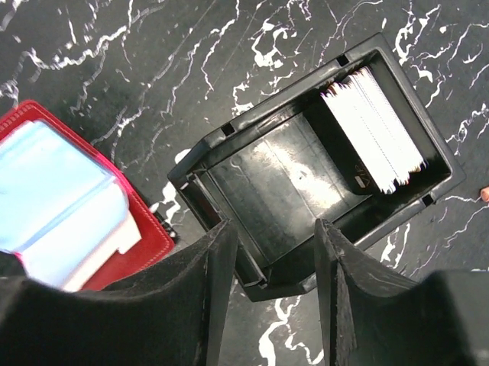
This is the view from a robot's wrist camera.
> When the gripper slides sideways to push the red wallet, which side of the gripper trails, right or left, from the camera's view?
Right.
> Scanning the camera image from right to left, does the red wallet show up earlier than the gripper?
No.
